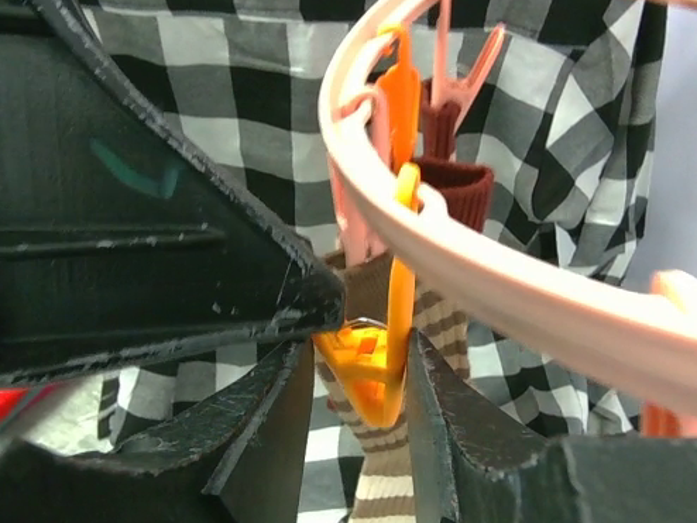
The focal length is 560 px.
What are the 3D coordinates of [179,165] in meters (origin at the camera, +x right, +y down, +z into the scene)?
(-0.032, -0.018, 0.109)

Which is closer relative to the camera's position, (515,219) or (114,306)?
(114,306)

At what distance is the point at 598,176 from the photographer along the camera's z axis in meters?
0.412

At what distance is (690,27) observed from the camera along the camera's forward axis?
1.246ft

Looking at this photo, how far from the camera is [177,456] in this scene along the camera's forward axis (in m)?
0.069

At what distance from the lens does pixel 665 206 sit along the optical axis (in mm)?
458

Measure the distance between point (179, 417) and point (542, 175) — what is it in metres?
0.366

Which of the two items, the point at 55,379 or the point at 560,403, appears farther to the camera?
the point at 560,403

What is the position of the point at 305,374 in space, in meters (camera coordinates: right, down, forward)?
(-0.010, 0.028, 0.136)

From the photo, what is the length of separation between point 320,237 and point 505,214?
154 millimetres

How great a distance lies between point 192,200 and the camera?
0.367 feet

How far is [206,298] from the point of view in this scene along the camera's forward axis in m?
0.118

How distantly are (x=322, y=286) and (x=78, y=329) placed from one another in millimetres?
51

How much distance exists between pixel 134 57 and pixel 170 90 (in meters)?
0.029

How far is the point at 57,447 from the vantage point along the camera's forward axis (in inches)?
20.61

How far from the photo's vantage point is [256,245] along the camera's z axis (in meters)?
0.119

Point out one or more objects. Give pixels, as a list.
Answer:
- hanger (510, 295)
- upright orange clip (397, 268)

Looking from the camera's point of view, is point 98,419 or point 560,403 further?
point 98,419
